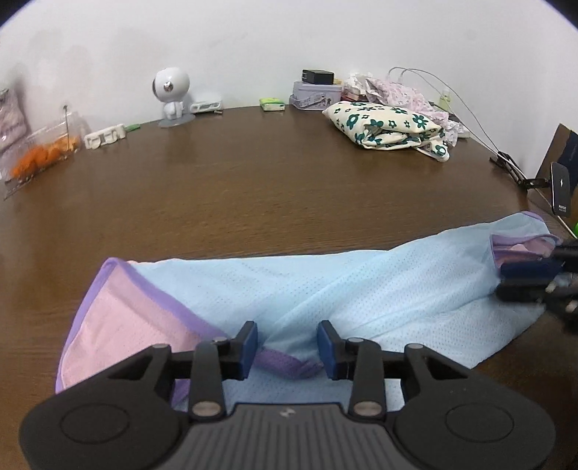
* **camera proximity point (458, 372) vs point (442, 153):** Point (458, 372)
* **camera proximity point (253, 456) vs point (388, 305):** Point (253, 456)
* **camera proximity point (410, 280) vs point (130, 185):** Point (410, 280)
* **point (420, 353) depth from viewpoint:** 81 mm
* **point (130, 185) ↔ point (458, 372) distance:** 384 mm
